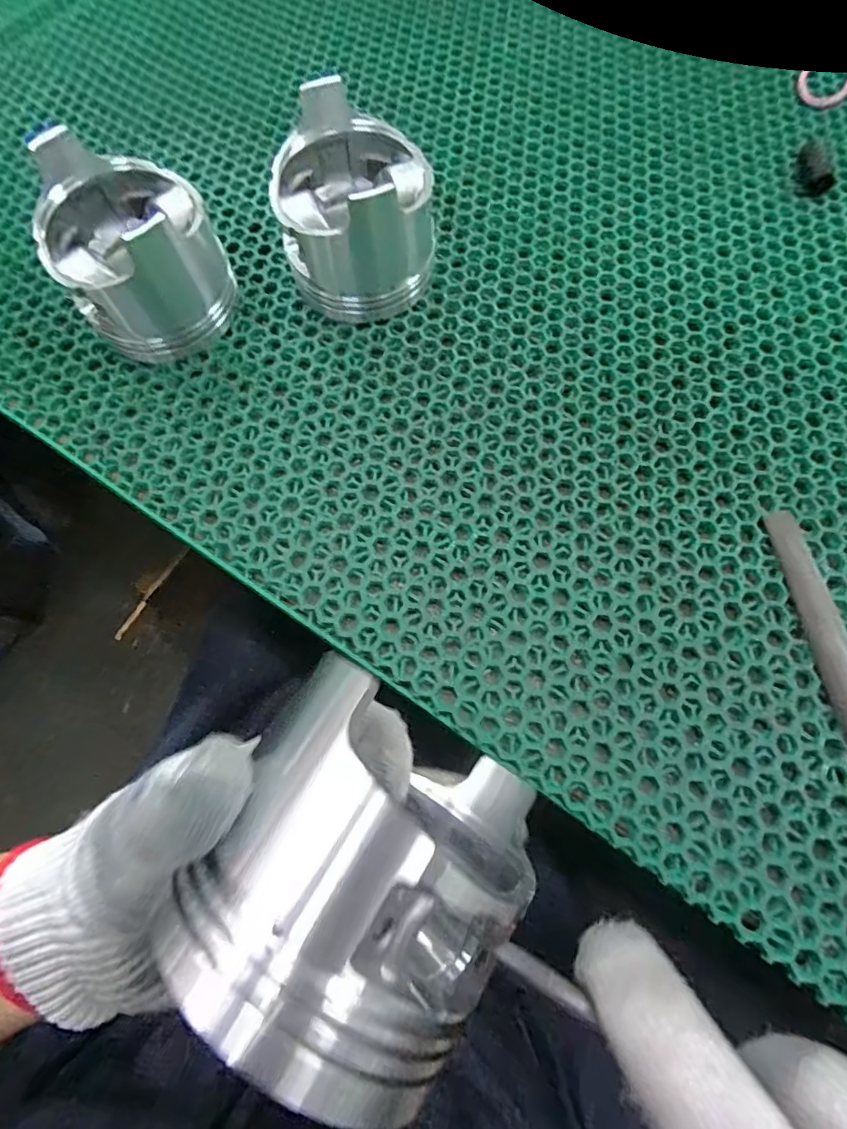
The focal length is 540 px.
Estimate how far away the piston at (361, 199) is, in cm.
30.5
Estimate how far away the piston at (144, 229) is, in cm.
29.9
